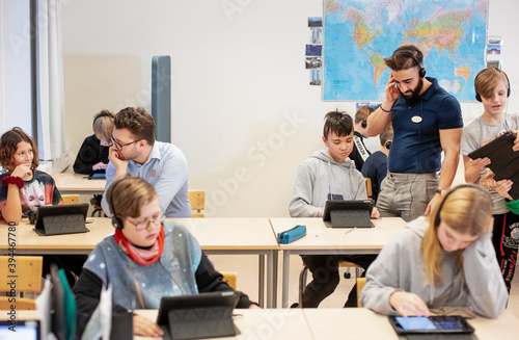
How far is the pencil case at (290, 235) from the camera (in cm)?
272.9
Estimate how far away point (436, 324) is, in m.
1.703
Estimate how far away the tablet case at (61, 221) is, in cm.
288.1
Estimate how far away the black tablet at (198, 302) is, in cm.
163.2
